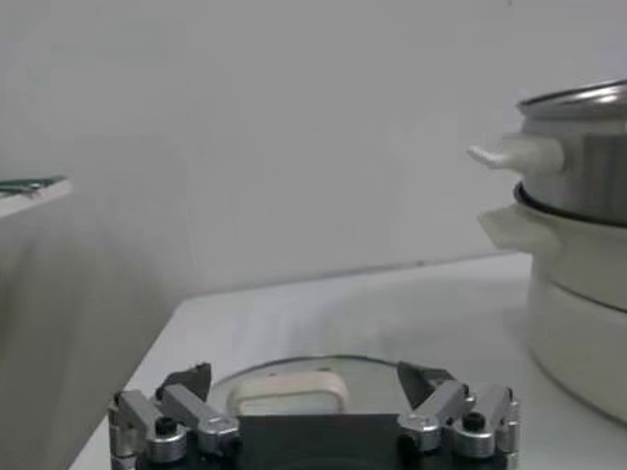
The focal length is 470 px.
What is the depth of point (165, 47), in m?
0.62
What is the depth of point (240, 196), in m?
0.68
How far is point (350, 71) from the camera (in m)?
0.61
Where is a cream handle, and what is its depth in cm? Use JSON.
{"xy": [528, 154], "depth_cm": 32.0}
